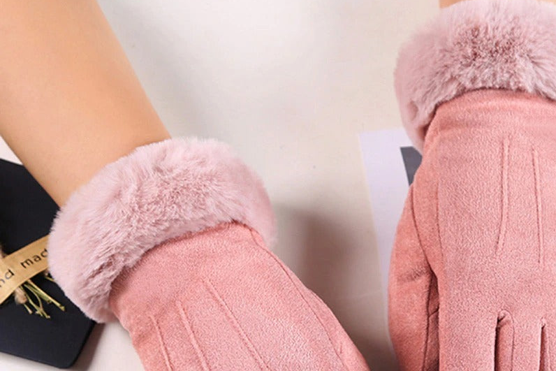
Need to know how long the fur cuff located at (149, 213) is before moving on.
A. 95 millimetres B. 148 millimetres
A.
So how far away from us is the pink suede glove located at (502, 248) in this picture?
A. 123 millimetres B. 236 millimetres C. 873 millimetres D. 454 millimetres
D.
